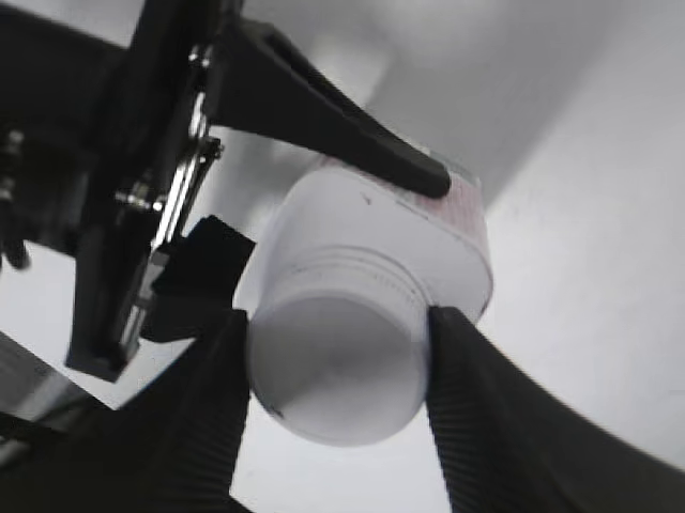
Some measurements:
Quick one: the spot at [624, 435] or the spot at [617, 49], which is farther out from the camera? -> spot at [624, 435]
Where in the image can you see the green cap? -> can't see any green cap
